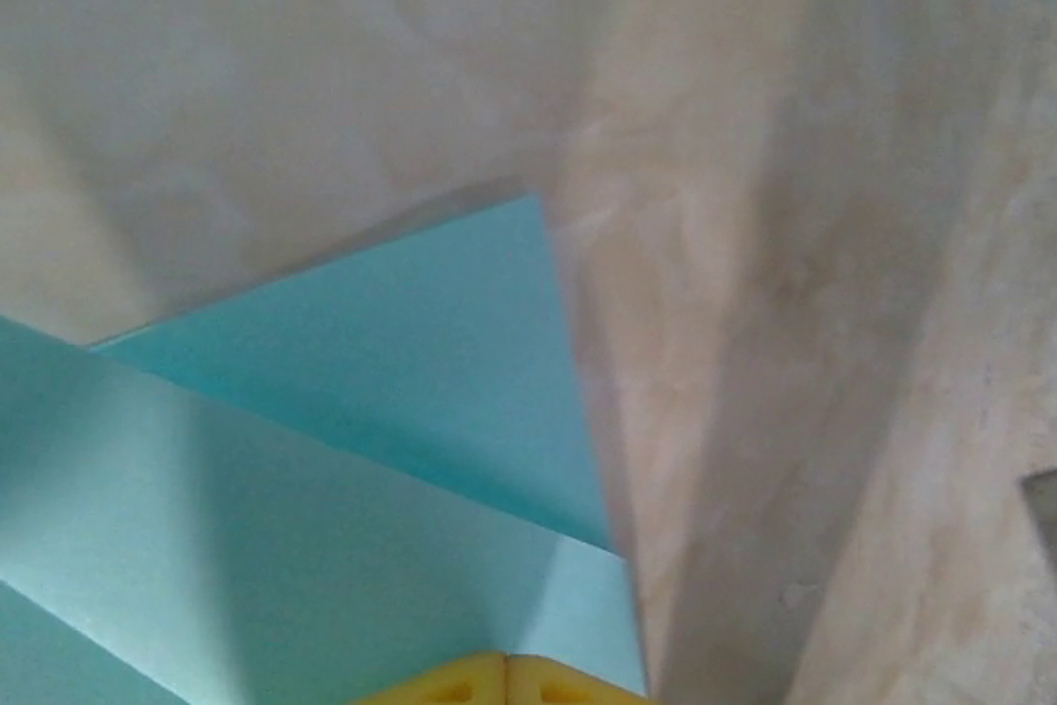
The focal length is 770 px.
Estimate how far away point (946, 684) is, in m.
0.243
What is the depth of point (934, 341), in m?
0.207
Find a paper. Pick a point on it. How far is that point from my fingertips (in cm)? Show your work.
Where the fingertips would meet: at (506, 695), depth: about 9.4 cm
Paper: at (275, 574), depth: about 7.7 cm
Forward = object depth - fingertip depth = 7.7 - 9.4 = -1.7 cm
Right of the fingertips: about -2.3 cm
Down from the fingertips: about -1.8 cm
Distance = sqrt(forward^2 + right^2 + down^2) = sqrt((-1.7)^2 + (-2.3)^2 + (-1.8)^2) = 3.4 cm
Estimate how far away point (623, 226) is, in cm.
12.3
